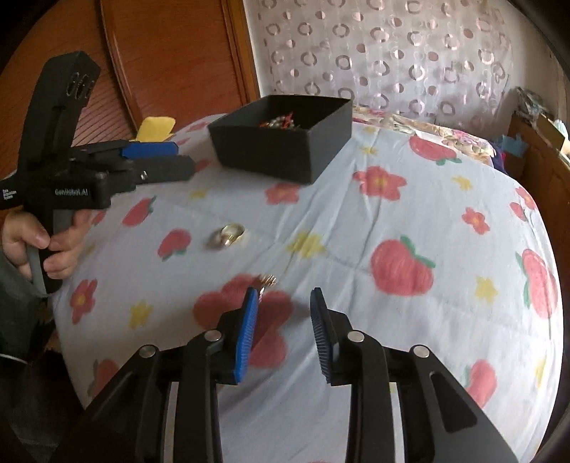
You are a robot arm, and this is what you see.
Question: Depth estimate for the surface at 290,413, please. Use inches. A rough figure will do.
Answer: 4 inches

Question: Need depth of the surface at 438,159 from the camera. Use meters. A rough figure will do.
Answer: 0.22 meters

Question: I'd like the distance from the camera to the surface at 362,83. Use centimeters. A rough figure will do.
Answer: 145 centimeters

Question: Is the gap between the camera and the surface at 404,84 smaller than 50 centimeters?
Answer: no

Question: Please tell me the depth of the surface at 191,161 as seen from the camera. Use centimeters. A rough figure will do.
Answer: 14 centimeters

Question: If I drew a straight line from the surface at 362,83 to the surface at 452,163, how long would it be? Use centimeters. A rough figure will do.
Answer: 183 centimeters

